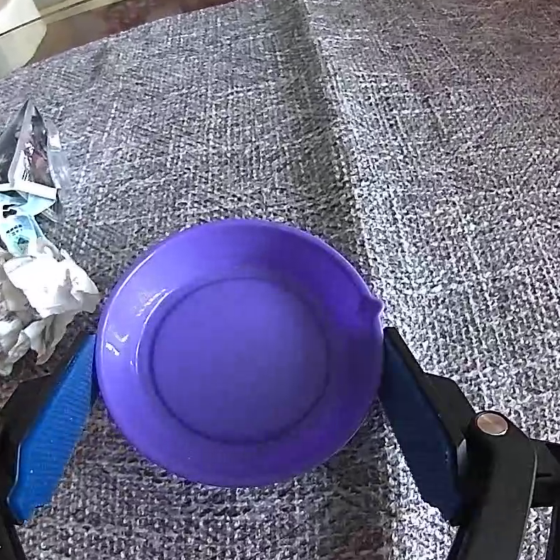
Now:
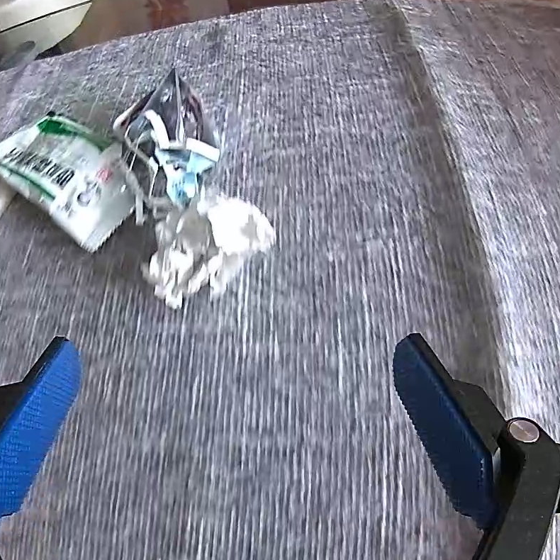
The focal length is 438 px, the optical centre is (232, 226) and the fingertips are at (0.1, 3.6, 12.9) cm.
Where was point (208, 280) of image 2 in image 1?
[30, 346]
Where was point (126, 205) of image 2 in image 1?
out of view
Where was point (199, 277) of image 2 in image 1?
[20, 343]
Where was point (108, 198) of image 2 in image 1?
out of view
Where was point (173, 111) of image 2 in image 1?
[18, 149]
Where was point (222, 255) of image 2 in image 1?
[40, 318]
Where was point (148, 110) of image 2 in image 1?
out of view
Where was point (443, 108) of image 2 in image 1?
[336, 107]
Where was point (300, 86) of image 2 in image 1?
[173, 103]
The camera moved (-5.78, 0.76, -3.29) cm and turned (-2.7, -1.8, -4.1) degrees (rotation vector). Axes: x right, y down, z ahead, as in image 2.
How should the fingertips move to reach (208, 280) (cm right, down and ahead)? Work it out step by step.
Same point in image 1: (30, 346)
Lens distortion: too large to triangulate
Estimated depth ~ 17.0 cm
Right of the camera = (x - centre x) * depth / focal length = (208 - 232) * 17.0 / 438 = -0.9 cm
Down from the camera = (y - centre y) * depth / focal length = (280 - 226) * 17.0 / 438 = 2.1 cm
Offset = (right, down, depth) - fingertips = (-0.9, 2.1, 17.0) - (0.1, 3.6, 12.9) = (-1.0, -1.5, 4.1) cm
Would closing now pinch that exact spot? no
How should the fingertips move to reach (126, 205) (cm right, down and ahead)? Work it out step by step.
Same point in image 1: out of view, so can't triangulate
Estimated depth ~ 21.1 cm
Right of the camera = (x - centre x) * depth / focal length = (126 - 232) * 21.1 / 438 = -5.1 cm
Down from the camera = (y - centre y) * depth / focal length = (205 - 226) * 21.1 / 438 = -1.0 cm
Offset = (right, down, depth) - fingertips = (-5.1, -1.0, 21.1) - (0.1, 3.6, 12.9) = (-5.2, -4.6, 8.2) cm
Would closing now pinch that exact spot? no
